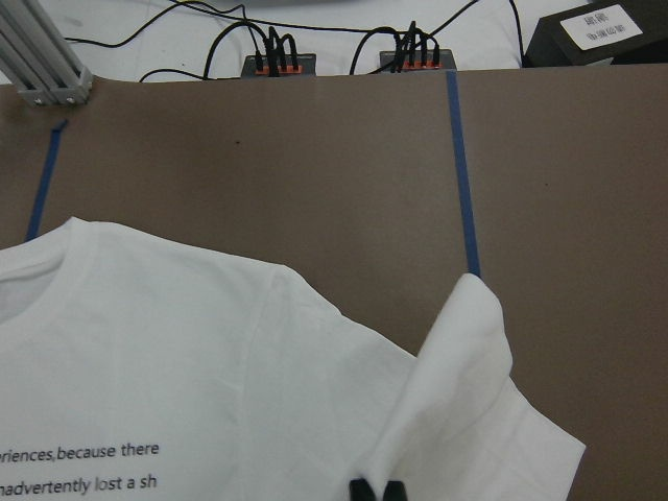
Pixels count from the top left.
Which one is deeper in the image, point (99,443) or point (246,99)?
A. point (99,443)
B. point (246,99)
B

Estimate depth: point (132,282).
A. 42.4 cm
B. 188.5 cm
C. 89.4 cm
A

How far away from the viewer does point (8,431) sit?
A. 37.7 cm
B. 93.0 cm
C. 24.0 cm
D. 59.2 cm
A

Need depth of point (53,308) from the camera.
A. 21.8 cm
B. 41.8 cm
B

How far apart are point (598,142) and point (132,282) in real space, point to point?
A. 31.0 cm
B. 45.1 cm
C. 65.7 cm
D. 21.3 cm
B

